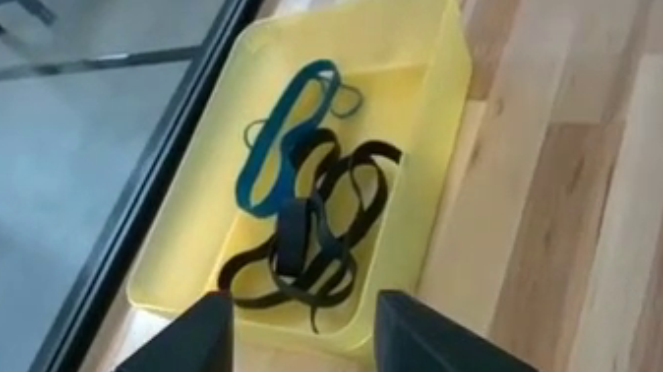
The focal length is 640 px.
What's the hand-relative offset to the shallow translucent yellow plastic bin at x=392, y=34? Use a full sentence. The gripper-frame move from the fingertips to the shallow translucent yellow plastic bin is 89 millimeters right, 19 millimeters up and 399 millimeters forward.
